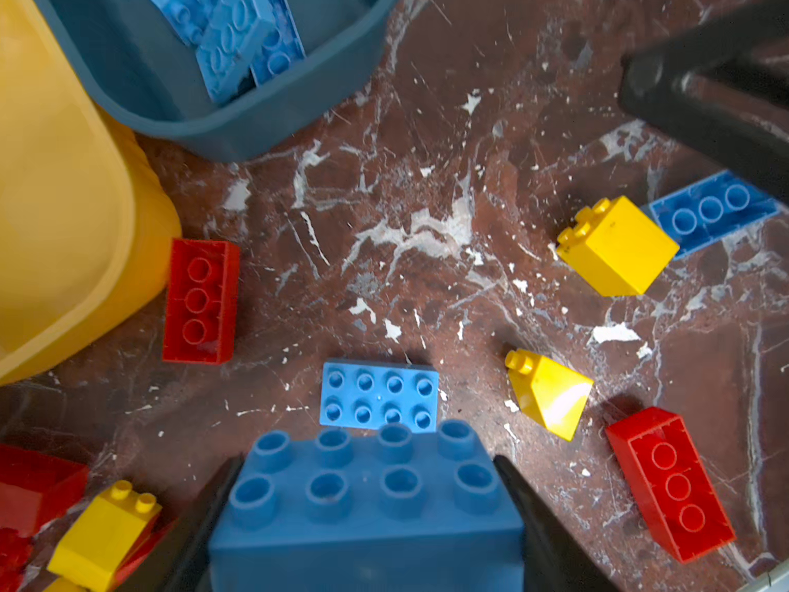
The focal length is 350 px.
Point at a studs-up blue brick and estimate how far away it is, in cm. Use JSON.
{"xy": [389, 510], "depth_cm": 7.2}
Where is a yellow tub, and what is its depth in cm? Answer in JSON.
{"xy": [27, 224], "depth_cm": 21.5}
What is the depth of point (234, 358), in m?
0.212
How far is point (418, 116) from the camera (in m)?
0.220
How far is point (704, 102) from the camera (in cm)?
9.5
